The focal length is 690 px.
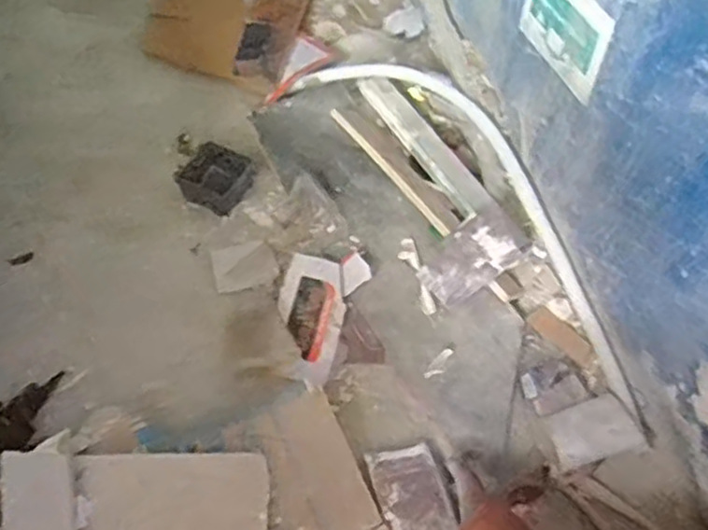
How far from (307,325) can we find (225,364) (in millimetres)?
102

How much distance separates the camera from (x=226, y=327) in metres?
0.78

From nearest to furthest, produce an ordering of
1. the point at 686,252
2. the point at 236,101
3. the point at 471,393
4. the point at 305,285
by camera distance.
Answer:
the point at 686,252
the point at 471,393
the point at 305,285
the point at 236,101

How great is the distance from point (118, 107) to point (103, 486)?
0.57m

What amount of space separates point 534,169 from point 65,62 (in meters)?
0.71

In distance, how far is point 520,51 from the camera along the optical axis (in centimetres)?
80.6

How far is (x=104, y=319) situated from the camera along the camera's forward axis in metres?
0.79

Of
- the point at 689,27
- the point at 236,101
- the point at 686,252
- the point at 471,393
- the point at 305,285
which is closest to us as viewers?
the point at 689,27

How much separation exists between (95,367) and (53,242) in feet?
0.62

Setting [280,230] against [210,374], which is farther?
[280,230]

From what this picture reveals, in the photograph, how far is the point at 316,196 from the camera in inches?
34.26

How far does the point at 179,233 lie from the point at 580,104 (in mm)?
493

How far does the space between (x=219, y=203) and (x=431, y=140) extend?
0.29 m

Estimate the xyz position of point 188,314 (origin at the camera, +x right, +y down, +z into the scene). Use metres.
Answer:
(-0.192, 0.058, 0.797)

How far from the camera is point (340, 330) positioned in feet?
2.59

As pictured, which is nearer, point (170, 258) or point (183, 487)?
point (183, 487)

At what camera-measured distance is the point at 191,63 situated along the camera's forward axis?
1025 millimetres

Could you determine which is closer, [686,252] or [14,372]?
[686,252]

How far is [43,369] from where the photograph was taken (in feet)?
2.48

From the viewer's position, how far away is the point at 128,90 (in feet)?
3.30

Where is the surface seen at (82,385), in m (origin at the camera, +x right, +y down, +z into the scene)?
(-0.293, 0.130, 0.743)

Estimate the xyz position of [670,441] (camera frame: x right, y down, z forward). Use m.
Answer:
(0.331, 0.186, 0.722)

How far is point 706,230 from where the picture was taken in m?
0.59
